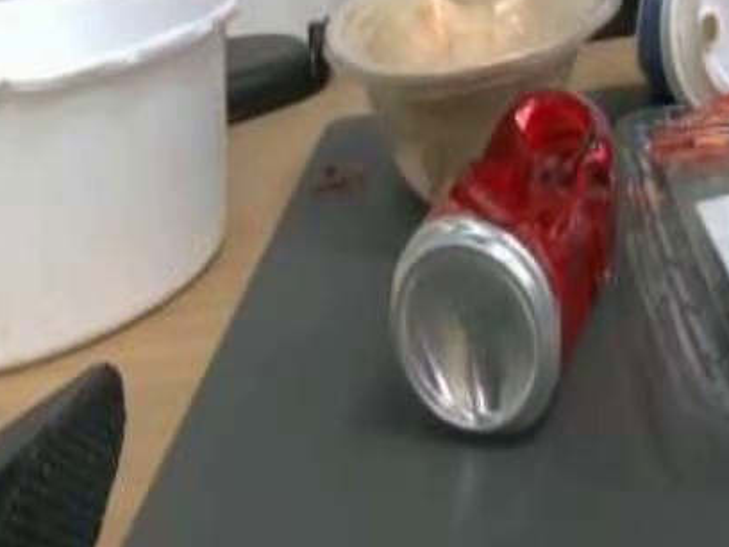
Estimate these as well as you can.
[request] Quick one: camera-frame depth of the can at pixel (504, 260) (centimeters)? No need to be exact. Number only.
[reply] 25
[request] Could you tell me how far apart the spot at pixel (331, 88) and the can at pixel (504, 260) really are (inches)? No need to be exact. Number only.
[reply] 18
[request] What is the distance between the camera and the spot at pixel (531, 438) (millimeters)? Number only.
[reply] 271
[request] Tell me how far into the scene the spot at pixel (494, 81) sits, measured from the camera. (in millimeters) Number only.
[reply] 363
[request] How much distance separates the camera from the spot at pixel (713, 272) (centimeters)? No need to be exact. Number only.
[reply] 32
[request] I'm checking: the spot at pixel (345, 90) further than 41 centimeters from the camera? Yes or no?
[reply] Yes.
